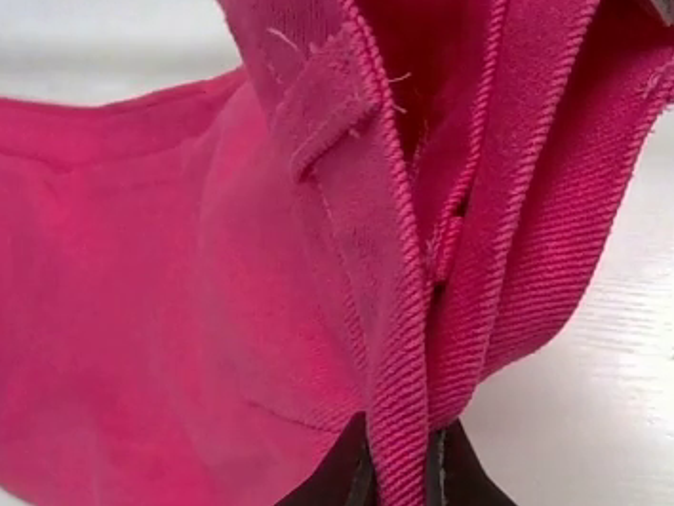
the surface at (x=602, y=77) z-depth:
13.2 cm
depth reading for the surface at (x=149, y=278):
50.3 cm
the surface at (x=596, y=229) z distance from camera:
12.5 cm
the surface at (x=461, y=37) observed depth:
14.5 cm
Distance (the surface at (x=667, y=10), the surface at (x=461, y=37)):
3.8 cm
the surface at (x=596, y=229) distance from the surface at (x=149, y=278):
41.2 cm
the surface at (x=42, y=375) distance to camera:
51.3 cm
